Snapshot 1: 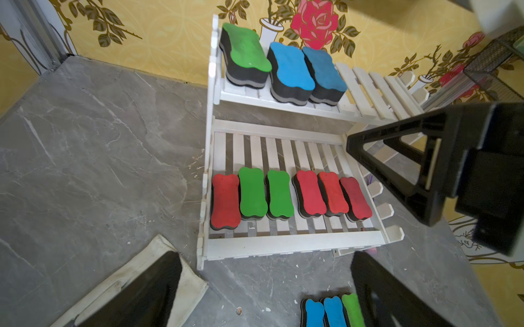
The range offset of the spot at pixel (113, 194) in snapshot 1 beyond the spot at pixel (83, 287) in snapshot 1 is 2.9 in.
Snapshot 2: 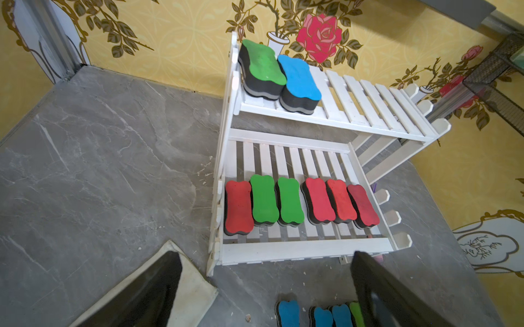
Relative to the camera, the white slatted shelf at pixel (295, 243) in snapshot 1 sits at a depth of 9.8 in.
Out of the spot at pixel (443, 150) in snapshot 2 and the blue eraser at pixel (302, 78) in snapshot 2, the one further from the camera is the spot at pixel (443, 150) in snapshot 2.
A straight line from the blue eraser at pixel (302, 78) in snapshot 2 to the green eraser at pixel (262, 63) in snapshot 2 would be 1.7 in long.
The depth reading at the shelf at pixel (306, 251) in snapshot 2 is 10.0 in.
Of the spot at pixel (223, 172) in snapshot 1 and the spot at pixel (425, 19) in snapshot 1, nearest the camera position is the spot at pixel (223, 172) in snapshot 1.
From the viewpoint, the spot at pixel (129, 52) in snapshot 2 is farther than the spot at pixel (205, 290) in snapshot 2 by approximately 8.1 in.
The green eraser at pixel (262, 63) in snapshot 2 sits 7.1 in from the camera.
